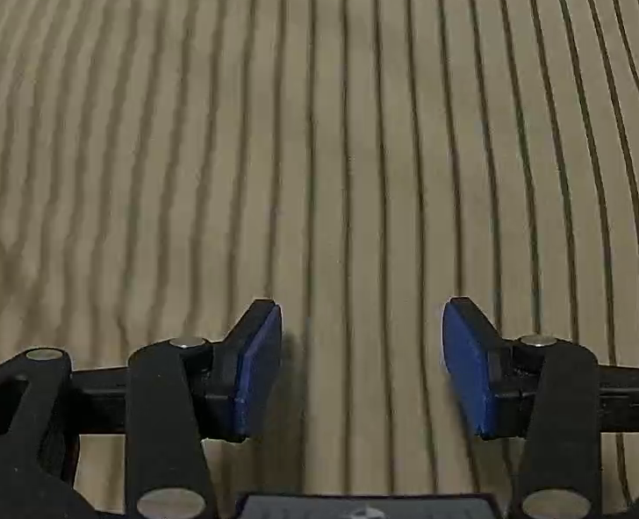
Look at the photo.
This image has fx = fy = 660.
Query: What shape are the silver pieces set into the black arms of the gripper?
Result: They look round, like flat discs seen at an angle.
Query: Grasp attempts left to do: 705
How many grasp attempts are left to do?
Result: There are 705 grasp attempts left to do.
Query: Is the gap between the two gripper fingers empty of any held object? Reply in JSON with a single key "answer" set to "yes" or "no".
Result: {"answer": "yes"}
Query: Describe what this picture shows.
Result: A black gripper with two separated fingers reaches in from the bottom of the view. Below it is a tan surface covered in dark stripes, and nothing is being held.
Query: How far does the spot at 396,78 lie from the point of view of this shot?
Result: 19.9 cm, roughly.
